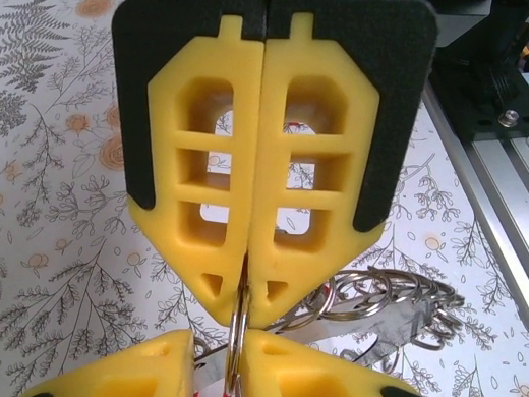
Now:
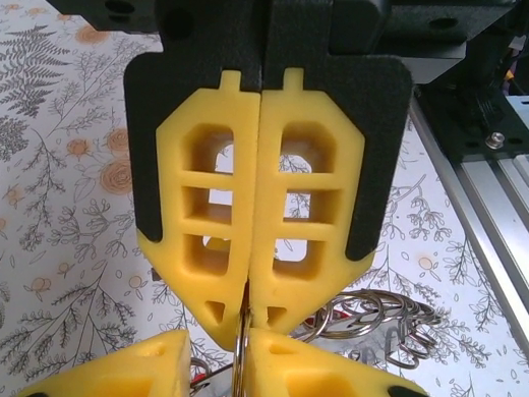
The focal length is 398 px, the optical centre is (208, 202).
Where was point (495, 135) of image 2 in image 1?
[509, 113]
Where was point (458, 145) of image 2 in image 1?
[469, 123]
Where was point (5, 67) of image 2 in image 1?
[4, 41]
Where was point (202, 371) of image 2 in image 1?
[201, 349]
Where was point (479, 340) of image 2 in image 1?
[486, 322]
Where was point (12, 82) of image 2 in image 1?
[11, 57]
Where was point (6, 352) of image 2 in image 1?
[3, 328]
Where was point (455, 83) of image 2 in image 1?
[468, 59]
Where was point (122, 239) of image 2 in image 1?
[121, 216]
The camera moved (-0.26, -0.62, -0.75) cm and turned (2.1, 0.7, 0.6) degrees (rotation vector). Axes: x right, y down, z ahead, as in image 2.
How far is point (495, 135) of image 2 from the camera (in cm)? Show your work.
In image 1: (509, 113)
Lens distortion: small
Without the rotation = (509, 113) rotated by (-2.1, -0.7, -0.6) degrees = (498, 126)
Shift in y = 126 − 135 = -9 px, too small to triangulate
Estimated depth ≈ 31.8 cm
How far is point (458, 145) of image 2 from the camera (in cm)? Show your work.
In image 1: (469, 123)
Lens distortion: small
Without the rotation = (469, 123) rotated by (-2.1, -0.7, -0.6) degrees = (460, 136)
Shift in y = 136 − 145 = -9 px, too small to triangulate
Estimated depth ≈ 32.2 cm
